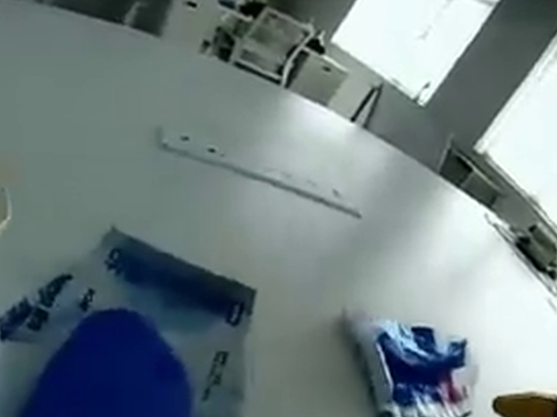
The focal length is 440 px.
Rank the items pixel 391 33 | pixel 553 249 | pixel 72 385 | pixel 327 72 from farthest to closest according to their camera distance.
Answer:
1. pixel 391 33
2. pixel 327 72
3. pixel 553 249
4. pixel 72 385

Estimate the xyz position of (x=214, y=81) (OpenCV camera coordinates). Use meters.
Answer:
(-0.113, -0.245, 0.796)

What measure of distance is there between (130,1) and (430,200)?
850 mm

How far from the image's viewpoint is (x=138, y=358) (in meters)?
0.197

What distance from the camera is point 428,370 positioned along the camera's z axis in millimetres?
329

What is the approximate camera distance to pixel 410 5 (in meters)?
3.846

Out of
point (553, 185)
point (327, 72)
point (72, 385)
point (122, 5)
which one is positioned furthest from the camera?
point (327, 72)

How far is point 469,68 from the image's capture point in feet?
10.119

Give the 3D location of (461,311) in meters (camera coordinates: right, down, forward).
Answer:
(0.249, 0.125, 0.538)

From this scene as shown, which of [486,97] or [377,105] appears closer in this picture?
[377,105]

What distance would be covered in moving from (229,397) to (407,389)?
17.0 cm

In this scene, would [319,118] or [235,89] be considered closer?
[235,89]

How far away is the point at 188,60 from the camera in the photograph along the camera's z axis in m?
0.841

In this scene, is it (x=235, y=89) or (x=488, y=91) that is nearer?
(x=235, y=89)

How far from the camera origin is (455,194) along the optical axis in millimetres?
1363

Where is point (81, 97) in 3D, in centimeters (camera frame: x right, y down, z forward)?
(-21.6, -13.7, 45.0)

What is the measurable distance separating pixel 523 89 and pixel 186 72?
9.032ft

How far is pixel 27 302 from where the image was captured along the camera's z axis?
0.189 meters

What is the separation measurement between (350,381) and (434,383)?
10.1 cm

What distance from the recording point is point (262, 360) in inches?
10.25

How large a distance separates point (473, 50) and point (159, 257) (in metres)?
3.554

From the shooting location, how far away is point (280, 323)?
0.990 ft

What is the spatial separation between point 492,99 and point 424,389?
306.6 cm
